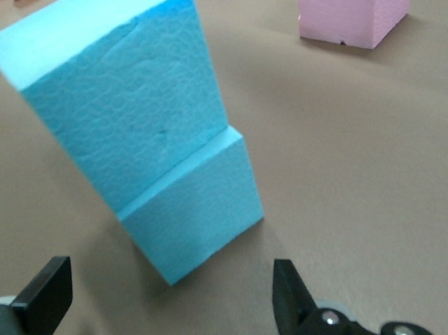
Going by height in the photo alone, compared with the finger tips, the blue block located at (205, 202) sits higher.
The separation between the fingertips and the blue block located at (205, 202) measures 36 mm.
